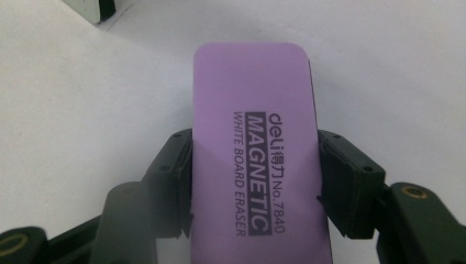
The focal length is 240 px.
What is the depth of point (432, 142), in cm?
14.3
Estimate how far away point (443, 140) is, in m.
0.144
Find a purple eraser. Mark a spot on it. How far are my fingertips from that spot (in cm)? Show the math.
Where the fingertips would meet: at (251, 145), depth: about 11.2 cm
Purple eraser: at (259, 220), depth: about 8.2 cm
Forward = object depth - fingertip depth = 8.2 - 11.2 = -3.0 cm
Right of the fingertips: about 0.1 cm
Down from the fingertips: about 2.4 cm
Straight-line distance = sqrt(forward^2 + right^2 + down^2) = sqrt((-3.0)^2 + 0.1^2 + 2.4^2) = 3.8 cm
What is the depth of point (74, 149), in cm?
12.5
